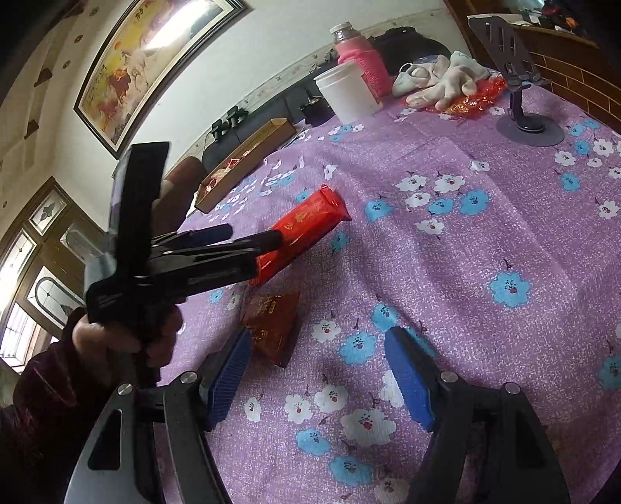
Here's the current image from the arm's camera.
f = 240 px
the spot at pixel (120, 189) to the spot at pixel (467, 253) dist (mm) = 209
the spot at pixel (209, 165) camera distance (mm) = 1538
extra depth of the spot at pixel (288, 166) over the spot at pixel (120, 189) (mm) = 289
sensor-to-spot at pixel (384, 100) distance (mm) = 354
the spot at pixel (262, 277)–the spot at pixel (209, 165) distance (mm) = 1703
